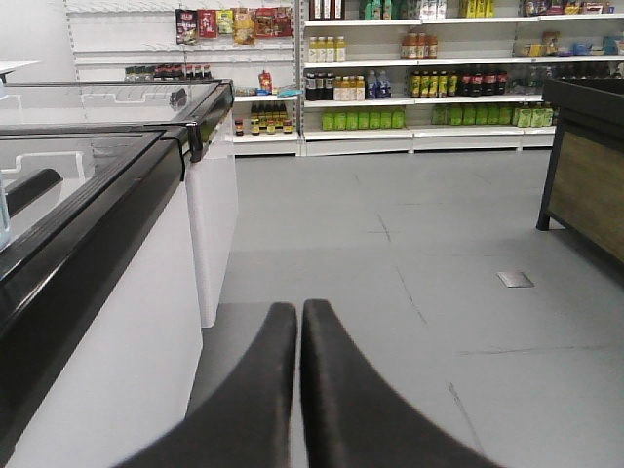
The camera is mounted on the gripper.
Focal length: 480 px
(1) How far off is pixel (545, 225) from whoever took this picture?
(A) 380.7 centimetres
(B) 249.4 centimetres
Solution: B
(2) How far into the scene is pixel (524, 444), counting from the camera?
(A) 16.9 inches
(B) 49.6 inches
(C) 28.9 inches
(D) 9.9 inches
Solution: B
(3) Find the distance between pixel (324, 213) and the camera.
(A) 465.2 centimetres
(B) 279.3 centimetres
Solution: B
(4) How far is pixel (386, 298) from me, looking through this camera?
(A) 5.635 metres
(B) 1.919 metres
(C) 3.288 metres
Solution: B
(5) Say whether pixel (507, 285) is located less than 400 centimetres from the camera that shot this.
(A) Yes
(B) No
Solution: A
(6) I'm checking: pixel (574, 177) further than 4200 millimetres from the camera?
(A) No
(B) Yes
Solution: A
